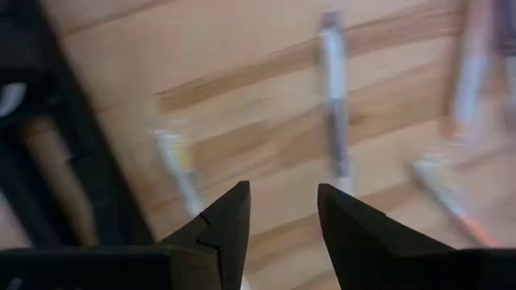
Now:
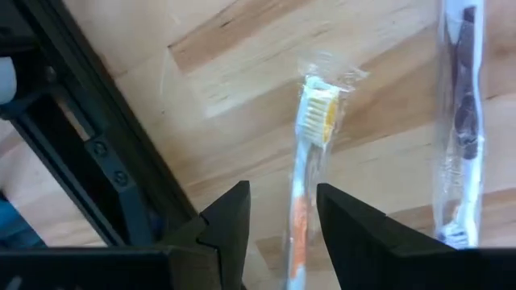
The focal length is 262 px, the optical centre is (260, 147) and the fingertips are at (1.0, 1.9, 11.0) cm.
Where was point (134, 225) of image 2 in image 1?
[105, 236]
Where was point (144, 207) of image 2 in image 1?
[117, 220]
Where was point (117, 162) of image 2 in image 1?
[97, 179]
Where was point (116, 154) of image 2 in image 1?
[98, 172]
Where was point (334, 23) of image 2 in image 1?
[269, 96]
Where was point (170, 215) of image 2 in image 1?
[135, 229]
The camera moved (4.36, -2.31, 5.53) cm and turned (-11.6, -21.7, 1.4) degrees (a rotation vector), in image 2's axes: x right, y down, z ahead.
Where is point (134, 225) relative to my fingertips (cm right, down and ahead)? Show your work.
Match in image 1: (105, 236)
Lens distortion: small
Without the rotation = (105, 236) rotated by (11.6, 21.7, -1.4) degrees = (224, 174)
Shift in x = 224 − 134 = 90 px
Pixels from centre = 224 − 260 = -36 px
Depth = (focal length × move right − pixels from centre × move ahead) / shift = (262 × 4.36 − (-36) × 5.53) / 90 = (1142.32 − (-199.08)) / 90 = 1341.4 / 90 = 14.9 cm
Right of the camera = (x − centre x) × depth / focal length = (134 − 260) × 14.9 / 262 = -7.2 cm
Down from the camera = (y − centre y) × depth / focal length = (225 − 147) × 14.9 / 262 = 4.4 cm
Offset = (right, down, depth) − fingertips = (-7.2, 4.4, 14.9) − (1.0, 1.9, 11.0) = (-8.2, 2.5, 3.9) cm
Would the fingertips close on that exact spot? no
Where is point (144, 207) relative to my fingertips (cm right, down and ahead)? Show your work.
Match in image 1: (117, 220)
Lens distortion: small
Without the rotation = (117, 220) rotated by (11.6, 21.7, -1.4) degrees = (232, 161)
Shift in x = 232 − 144 = 88 px
Pixels from centre = 232 − 260 = -28 px
Depth = (focal length × move right − pixels from centre × move ahead) / shift = (262 × 4.36 − (-28) × 5.53) / 88 = (1142.32 − (-154.84)) / 88 = 1297.16 / 88 = 14.7 cm
Right of the camera = (x − centre x) × depth / focal length = (144 − 260) × 14.7 / 262 = -6.5 cm
Down from the camera = (y − centre y) × depth / focal length = (207 − 147) × 14.7 / 262 = 3.4 cm
Offset = (right, down, depth) − fingertips = (-6.5, 3.4, 14.7) − (1.0, 1.9, 11.0) = (-7.5, 1.5, 3.7) cm
Would the fingertips close on that exact spot? no
